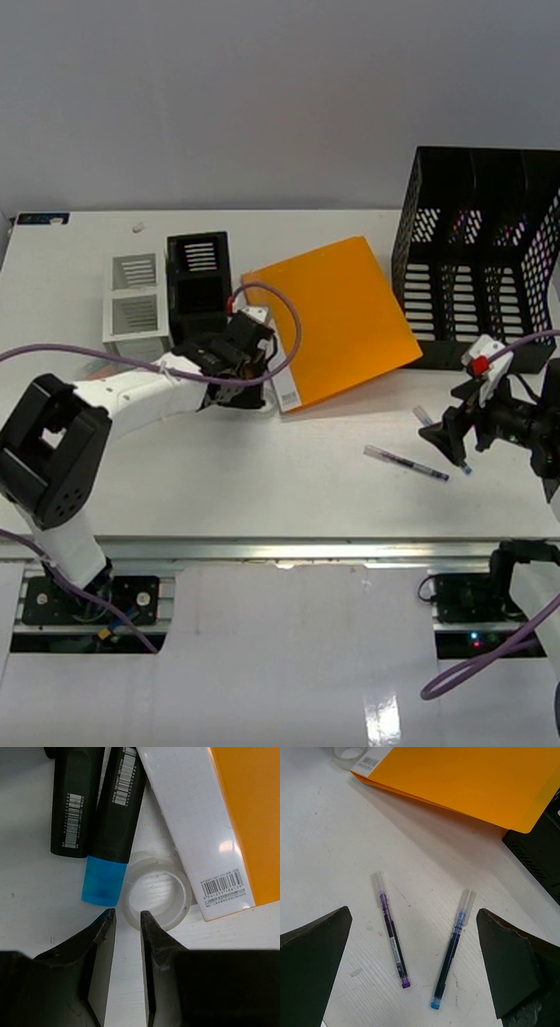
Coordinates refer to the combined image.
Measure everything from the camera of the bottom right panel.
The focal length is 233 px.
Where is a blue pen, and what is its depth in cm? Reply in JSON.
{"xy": [452, 950], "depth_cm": 26.7}
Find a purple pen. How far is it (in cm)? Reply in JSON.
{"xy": [392, 947], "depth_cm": 26.9}
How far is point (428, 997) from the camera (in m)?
0.261
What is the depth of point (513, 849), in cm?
29.9
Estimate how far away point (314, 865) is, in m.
0.301
